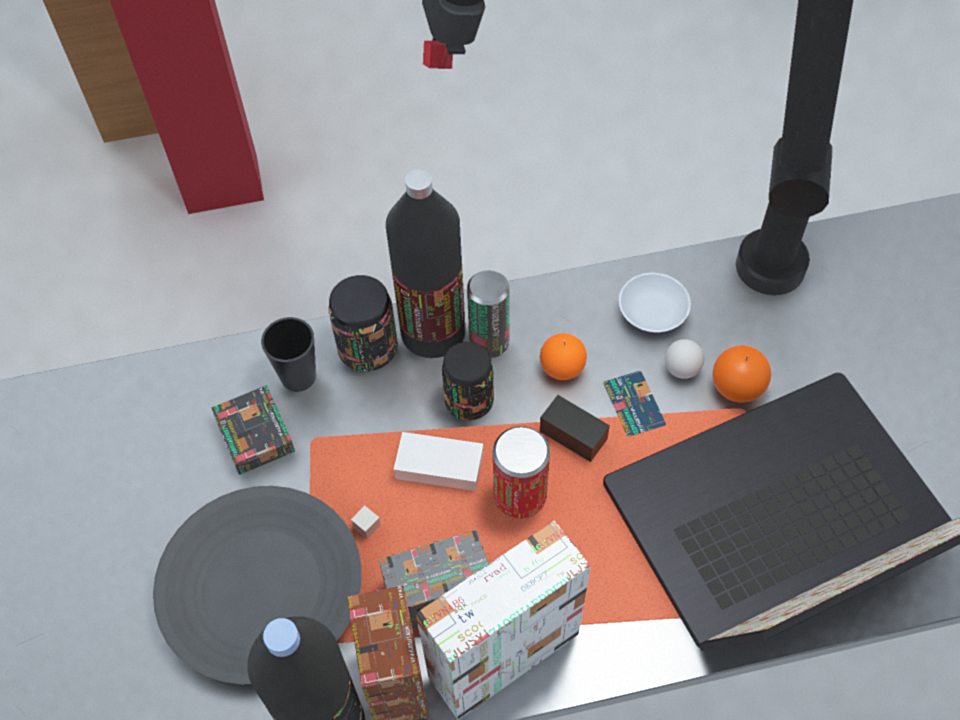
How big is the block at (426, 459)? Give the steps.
Physical size ≈ 10.4 cm
Edge pixels: (397, 455), (480, 467)
Size in the image = sqrt((480 - 397)^2 + (467 - 455)^2) = 84 px
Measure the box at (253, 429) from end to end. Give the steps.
Physical size ≈ 9.6 cm
Edge pixels: (239, 396), (267, 462)
Size in the image = sqrt((267 - 239)^2 + (462 - 396)^2) = 72 px
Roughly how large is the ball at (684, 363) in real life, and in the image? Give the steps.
Physical size ≈ 5.0 cm
Edge pixels: (684, 339), (684, 378)
Size in the image = 378 - 339 = 39 px
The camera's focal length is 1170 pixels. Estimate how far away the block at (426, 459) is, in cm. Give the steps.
Distance = focal length * physical size / size in the image = 1170 * 10.4 / 84 = 144.9 cm
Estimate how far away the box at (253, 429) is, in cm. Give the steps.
Distance = focal length * physical size / size in the image = 1170 * 9.6 / 72 = 156.0 cm
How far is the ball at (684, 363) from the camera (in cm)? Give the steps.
Distance = focal length * physical size / size in the image = 1170 * 5.0 / 39 = 150.0 cm
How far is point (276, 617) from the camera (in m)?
1.360
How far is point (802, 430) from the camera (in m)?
1.467
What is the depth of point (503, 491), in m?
1.372
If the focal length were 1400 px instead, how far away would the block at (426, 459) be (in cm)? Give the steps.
Distance = focal length * physical size / size in the image = 1400 * 10.4 / 84 = 173.3 cm
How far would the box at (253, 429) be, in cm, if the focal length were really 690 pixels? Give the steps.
Distance = focal length * physical size / size in the image = 690 * 9.6 / 72 = 92.0 cm
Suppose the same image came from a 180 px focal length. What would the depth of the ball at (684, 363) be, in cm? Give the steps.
Distance = focal length * physical size / size in the image = 180 * 5.0 / 39 = 23.1 cm
